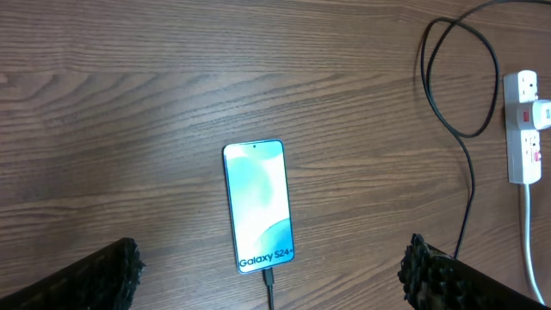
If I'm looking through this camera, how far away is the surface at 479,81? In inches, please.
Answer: 19.4 in.
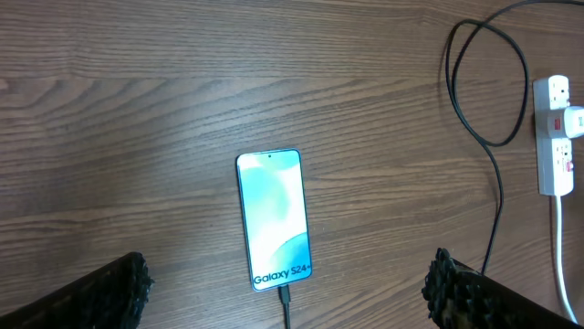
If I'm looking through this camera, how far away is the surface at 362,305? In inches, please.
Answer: 15.7 in.
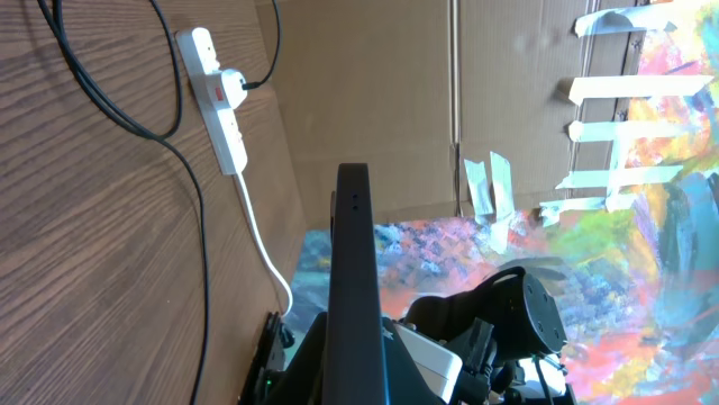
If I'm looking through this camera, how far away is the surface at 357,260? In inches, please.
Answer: 3.4 in.
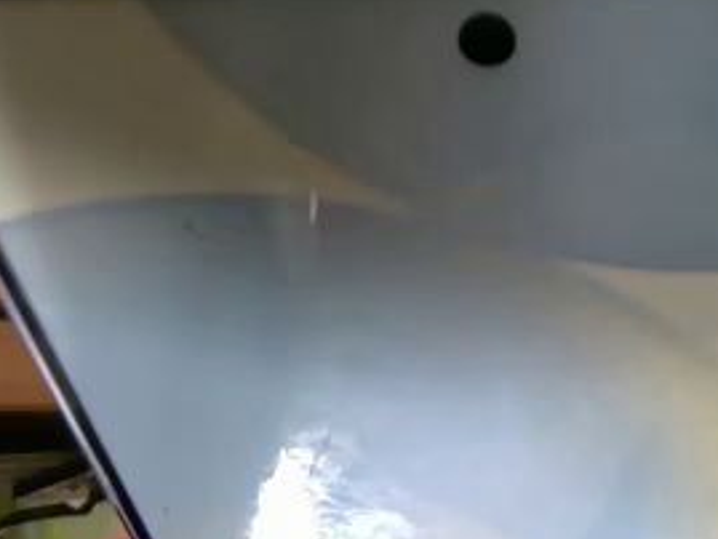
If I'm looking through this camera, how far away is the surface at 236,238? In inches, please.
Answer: 2.8 in.
